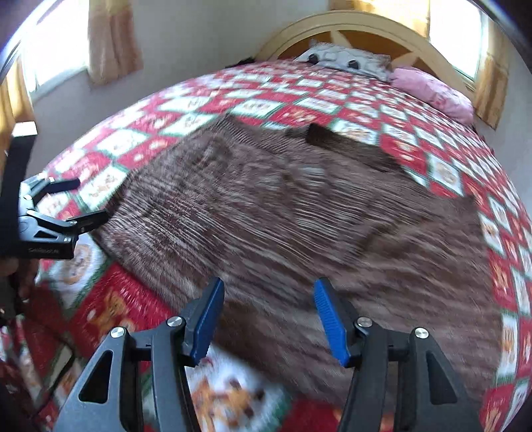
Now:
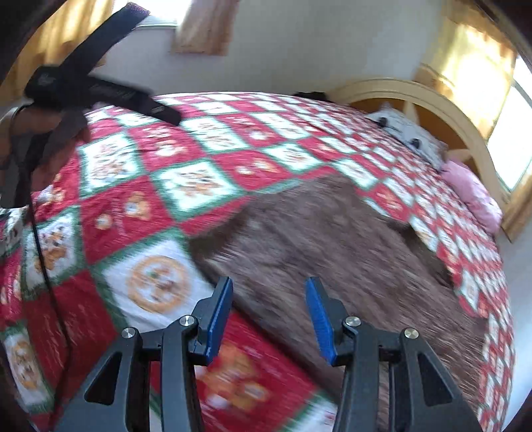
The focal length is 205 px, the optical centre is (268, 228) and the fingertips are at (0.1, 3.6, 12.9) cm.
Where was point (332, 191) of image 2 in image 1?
[205, 132]
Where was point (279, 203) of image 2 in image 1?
[146, 166]
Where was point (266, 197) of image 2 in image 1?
[138, 168]
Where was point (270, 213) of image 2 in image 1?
[137, 177]
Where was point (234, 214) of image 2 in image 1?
[117, 193]
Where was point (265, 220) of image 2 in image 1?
[134, 185]
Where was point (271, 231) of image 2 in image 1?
[139, 191]
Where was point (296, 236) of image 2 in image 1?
[157, 185]
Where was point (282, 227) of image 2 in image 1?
[146, 183]
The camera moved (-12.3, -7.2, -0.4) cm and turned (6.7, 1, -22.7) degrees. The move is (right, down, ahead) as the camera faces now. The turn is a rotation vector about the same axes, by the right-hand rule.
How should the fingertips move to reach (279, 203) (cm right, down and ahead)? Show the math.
Same point in image 1: (146, 166)
Lens distortion: too large to triangulate
Depth ~ 21.2 cm
Right of the camera = (x - centre x) * depth / focal length = (279 - 268) * 21.2 / 205 = 1.1 cm
Down from the camera = (y - centre y) * depth / focal length = (203 - 228) * 21.2 / 205 = -2.6 cm
Offset = (right, down, depth) - fingertips = (1.1, -2.6, 21.2) - (0.1, 3.6, 12.9) = (1.0, -6.2, 8.3) cm
Between the fingers? no
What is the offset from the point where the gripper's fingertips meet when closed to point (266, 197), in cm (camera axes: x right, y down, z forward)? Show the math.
Same point in image 1: (138, 168)
Lens distortion: too large to triangulate
Depth ~ 21.4 cm
Right of the camera = (x - centre x) * depth / focal length = (266 - 268) * 21.4 / 205 = -0.2 cm
Down from the camera = (y - centre y) * depth / focal length = (197 - 228) * 21.4 / 205 = -3.2 cm
Offset = (right, down, depth) - fingertips = (-0.2, -3.2, 21.4) - (0.1, 3.6, 12.9) = (-0.3, -6.8, 8.5) cm
Between the fingers? no
